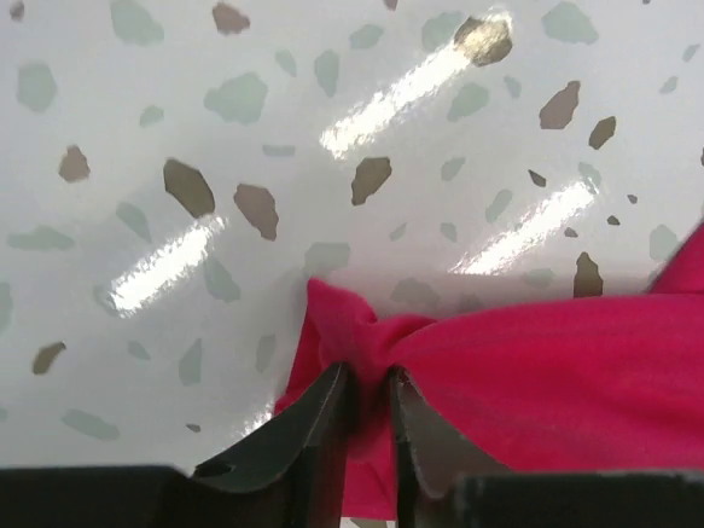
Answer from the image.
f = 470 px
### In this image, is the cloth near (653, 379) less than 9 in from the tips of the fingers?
yep

